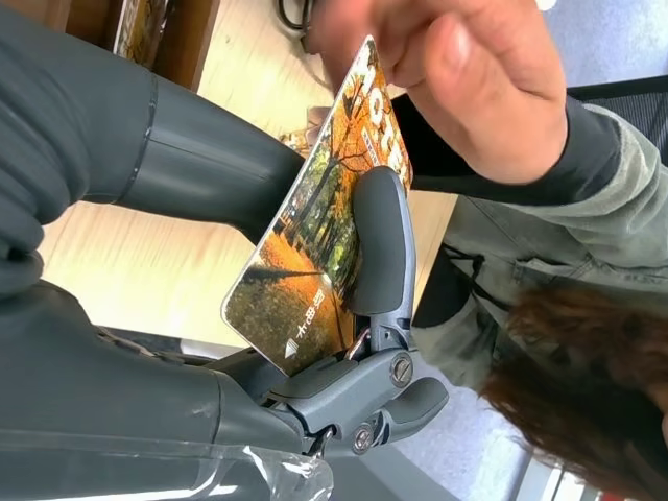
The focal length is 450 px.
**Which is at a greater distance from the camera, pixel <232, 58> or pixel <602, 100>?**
pixel <602, 100>

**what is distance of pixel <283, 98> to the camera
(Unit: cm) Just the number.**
39.1

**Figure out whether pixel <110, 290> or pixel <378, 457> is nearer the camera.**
pixel <110, 290>

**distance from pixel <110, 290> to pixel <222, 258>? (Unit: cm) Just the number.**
8.8

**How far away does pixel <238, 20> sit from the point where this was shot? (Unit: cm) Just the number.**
35.3

